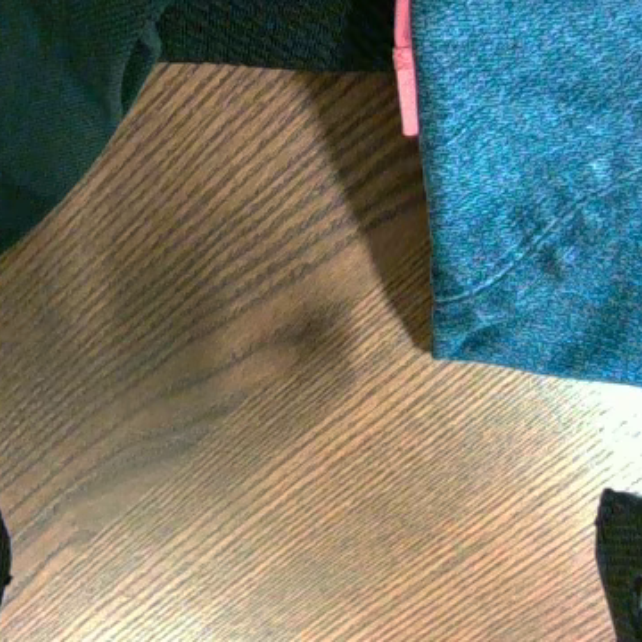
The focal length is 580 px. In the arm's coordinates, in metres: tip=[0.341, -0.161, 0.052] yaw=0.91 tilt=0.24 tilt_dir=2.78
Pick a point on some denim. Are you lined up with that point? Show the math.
Denim: at (641, 122)
Going straight down, the gripper lands at: (300, 403)
Gap right in the picture ≈ 0.071 m
Gap up in the picture ≈ 0.069 m
Picture right, in the arm's axes = (cos(yaw), sin(yaw)) = (cos(0.91), sin(0.91)) = (0.614, 0.790)
Picture up, in the arm's axes = (-sin(yaw), cos(yaw)) = (-0.790, 0.614)
Move = gap right * picture right + gap up * picture up = 0.071 * (0.614, 0.790) + 0.069 * (-0.790, 0.614) = (-0.011, 0.098) m
Goal = tip + move = (0.341, -0.161) + (-0.011, 0.098) = (0.330, -0.063) m
Distance to move = sqrt((-0.011)^2 + 0.098^2) = 0.099 m
Lined up (within 0.02 m)? 0.099 >= 0.02, so no
